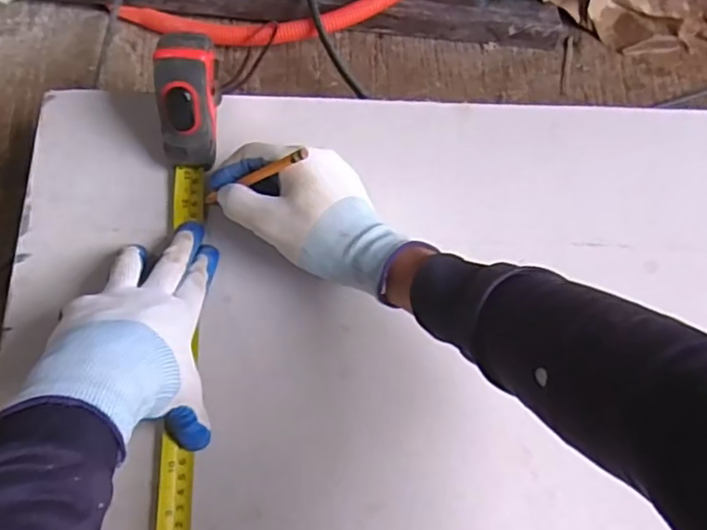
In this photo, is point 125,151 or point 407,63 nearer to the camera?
point 125,151

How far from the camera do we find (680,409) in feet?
0.892

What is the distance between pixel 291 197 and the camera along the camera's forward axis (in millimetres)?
439

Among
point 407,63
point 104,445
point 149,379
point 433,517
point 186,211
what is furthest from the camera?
point 407,63

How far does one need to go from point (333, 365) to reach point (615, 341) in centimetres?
21.9

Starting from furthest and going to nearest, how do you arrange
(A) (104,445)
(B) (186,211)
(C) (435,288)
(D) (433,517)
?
(B) (186,211) > (D) (433,517) > (C) (435,288) > (A) (104,445)

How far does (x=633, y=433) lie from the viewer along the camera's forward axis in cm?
29.3

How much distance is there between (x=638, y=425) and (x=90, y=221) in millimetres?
423

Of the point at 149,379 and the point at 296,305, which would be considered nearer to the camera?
the point at 149,379

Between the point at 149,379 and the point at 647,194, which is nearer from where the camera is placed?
the point at 149,379

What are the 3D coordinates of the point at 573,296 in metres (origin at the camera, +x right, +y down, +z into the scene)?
(0.117, 0.016, 0.333)

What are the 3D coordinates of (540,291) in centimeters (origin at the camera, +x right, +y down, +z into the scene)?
(10.3, 1.4, 34.5)

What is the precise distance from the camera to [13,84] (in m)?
0.643

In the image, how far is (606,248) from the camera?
52.4 centimetres

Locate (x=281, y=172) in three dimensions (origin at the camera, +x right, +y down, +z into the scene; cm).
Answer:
(-5.2, -6.8, 44.9)

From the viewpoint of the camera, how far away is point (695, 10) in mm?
719

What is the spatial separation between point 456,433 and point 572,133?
280 millimetres

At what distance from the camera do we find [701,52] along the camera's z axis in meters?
0.709

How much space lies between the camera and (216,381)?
18.35 inches

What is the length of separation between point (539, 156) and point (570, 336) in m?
0.267

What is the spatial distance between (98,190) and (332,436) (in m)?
0.278

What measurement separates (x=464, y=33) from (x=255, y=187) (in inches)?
13.90

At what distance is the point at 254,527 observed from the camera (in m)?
0.436
